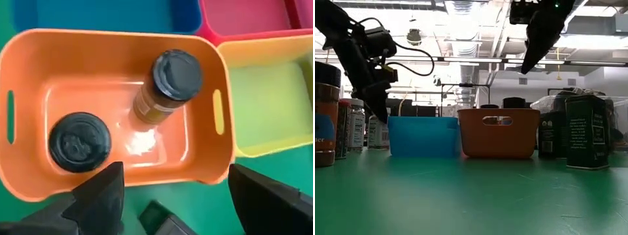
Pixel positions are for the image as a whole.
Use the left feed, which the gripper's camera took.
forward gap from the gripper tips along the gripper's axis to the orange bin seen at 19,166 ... 3.4 inches.
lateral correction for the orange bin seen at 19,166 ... Left 5.1 inches.
